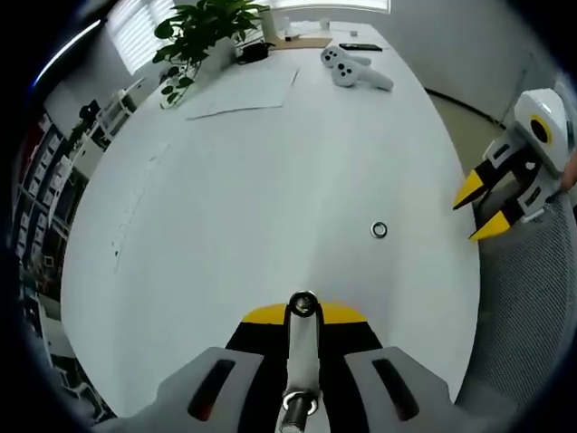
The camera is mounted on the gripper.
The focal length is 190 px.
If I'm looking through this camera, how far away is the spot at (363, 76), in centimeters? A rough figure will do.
Roughly 30 cm from the viewpoint.
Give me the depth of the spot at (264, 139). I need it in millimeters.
292 mm.
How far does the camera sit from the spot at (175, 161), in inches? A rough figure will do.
13 in or so.
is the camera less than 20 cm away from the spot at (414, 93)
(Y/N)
N
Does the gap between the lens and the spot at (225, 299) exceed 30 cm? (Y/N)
N
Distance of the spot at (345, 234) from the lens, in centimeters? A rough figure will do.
20 cm.
